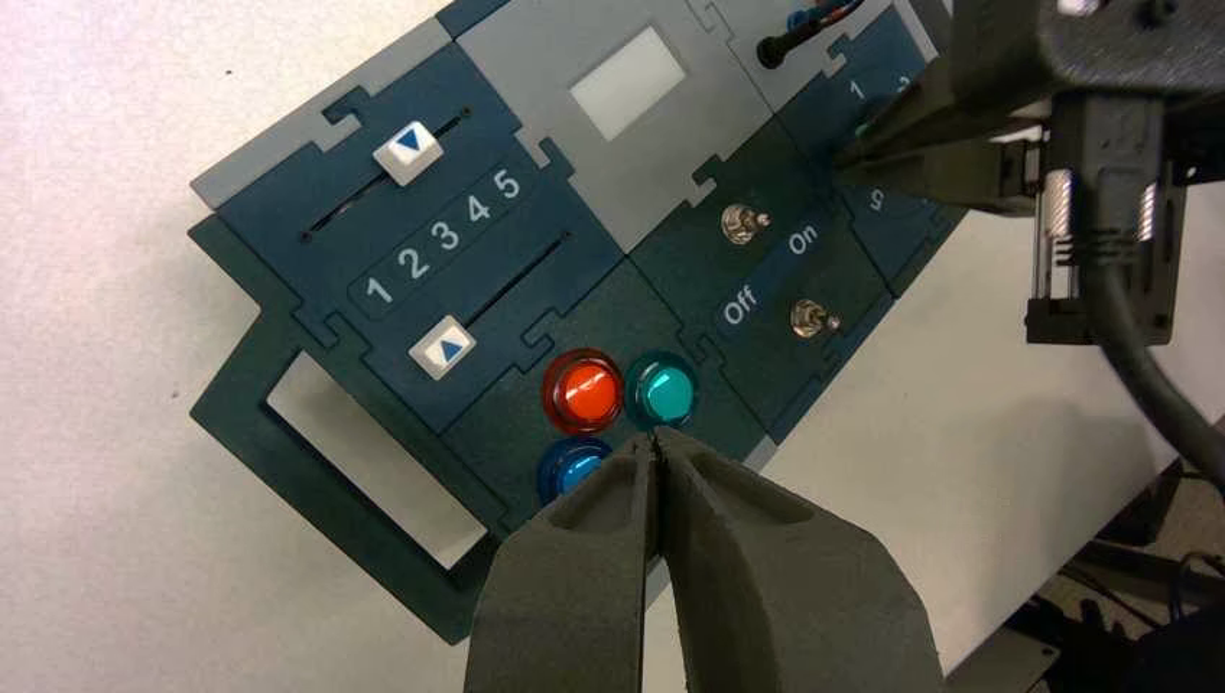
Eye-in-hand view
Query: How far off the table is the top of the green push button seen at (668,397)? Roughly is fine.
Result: roughly 10 centimeters
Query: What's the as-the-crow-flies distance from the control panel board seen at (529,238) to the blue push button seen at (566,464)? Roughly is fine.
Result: roughly 8 centimeters
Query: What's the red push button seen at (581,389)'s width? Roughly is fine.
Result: roughly 3 centimeters
